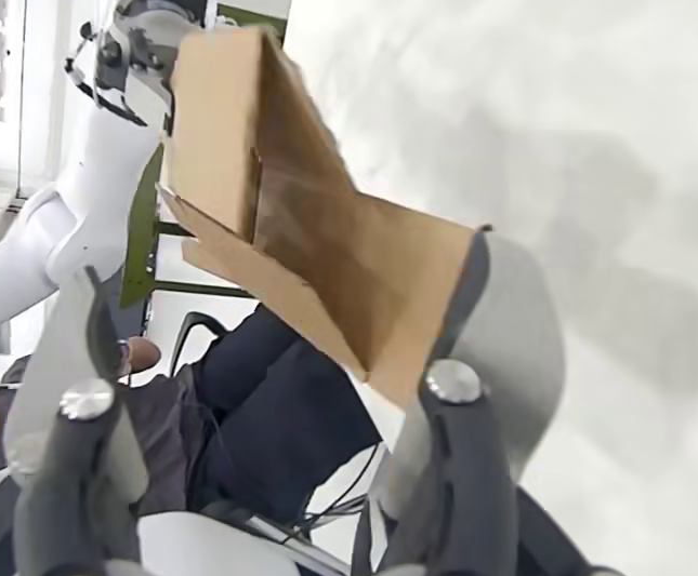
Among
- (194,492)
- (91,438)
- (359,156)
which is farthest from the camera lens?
(194,492)

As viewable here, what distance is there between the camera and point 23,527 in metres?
0.07

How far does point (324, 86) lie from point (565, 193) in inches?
14.74

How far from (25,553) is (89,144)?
521mm

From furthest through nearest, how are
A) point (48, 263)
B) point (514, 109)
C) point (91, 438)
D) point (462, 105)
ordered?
point (48, 263) > point (462, 105) > point (514, 109) > point (91, 438)

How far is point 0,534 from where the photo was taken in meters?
0.07

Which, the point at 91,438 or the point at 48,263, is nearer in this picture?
the point at 91,438

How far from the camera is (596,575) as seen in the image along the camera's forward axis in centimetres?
7.5

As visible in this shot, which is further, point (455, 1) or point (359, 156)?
point (359, 156)

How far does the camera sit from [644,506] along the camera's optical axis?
0.700 feet

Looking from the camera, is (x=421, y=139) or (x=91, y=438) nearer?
(x=91, y=438)

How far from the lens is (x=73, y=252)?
0.55 meters

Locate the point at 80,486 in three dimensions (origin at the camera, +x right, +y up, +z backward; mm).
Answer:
(-39, -29, -71)

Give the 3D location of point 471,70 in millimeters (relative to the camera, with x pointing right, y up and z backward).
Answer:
(76, 138, -328)

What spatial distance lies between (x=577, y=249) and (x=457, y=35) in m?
0.18

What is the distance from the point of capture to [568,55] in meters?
0.26

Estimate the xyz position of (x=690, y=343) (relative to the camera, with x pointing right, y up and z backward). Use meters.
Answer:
(0.126, -0.020, -0.200)

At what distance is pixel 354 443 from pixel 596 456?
2.081 feet

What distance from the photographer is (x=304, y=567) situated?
606 mm

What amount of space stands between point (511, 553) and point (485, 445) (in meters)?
0.01

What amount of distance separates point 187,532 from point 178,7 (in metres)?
0.48

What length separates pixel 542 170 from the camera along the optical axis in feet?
0.89

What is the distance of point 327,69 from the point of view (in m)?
0.56
